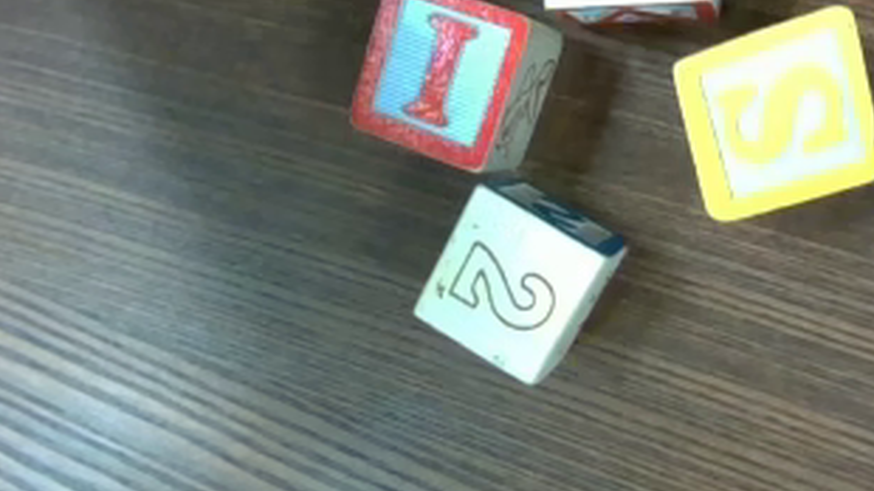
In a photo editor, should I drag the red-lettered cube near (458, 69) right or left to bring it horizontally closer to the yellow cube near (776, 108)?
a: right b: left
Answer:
a: right
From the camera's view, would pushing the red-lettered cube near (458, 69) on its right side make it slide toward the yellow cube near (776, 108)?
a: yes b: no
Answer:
b: no
